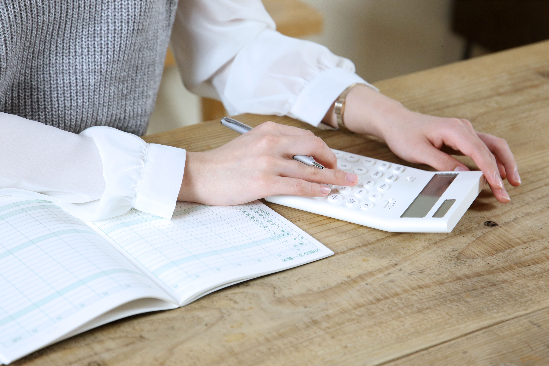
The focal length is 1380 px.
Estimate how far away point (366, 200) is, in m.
1.293
